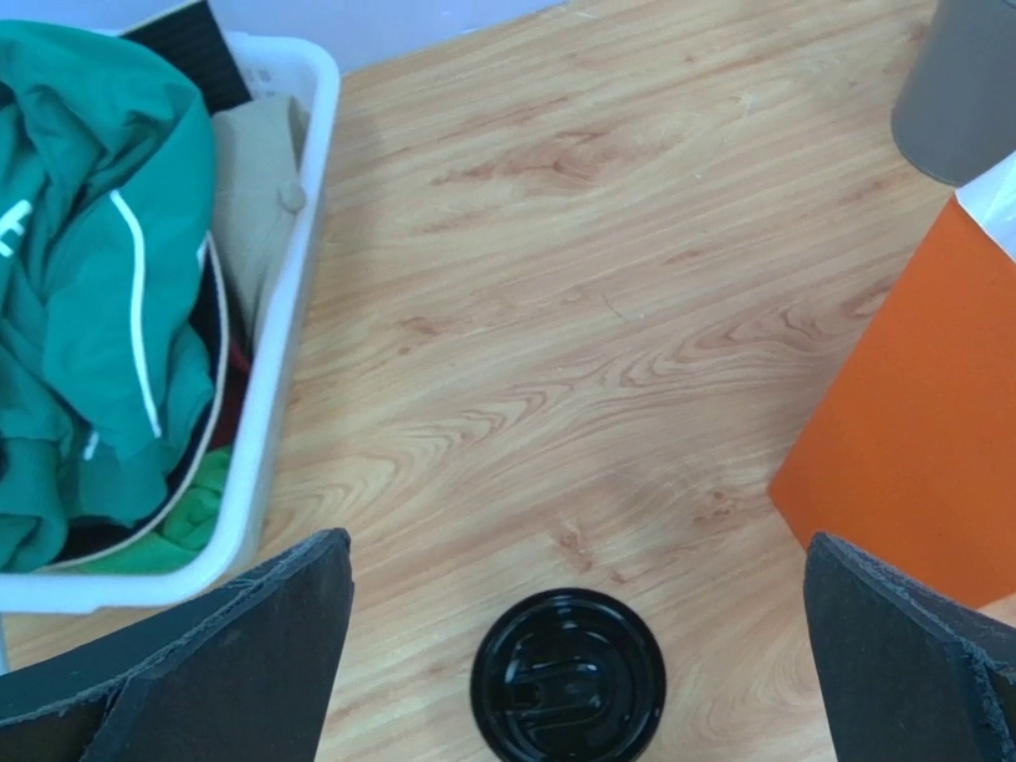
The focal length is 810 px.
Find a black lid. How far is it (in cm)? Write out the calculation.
Position in the image: (566, 675)
Edge pixels: (499, 757), (639, 617)
Apparent size = √((639 − 499)² + (757 − 617)²) = 198 px
Actual size ≈ 8.9 cm
Depth = focal length × actual size / apparent size = 810 × 8.9 / 198 = 36.4 cm
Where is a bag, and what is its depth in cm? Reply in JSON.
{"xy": [981, 464], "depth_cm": 28.0}
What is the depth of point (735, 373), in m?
0.516
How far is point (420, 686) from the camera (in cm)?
44.7
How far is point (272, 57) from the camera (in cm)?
49.0
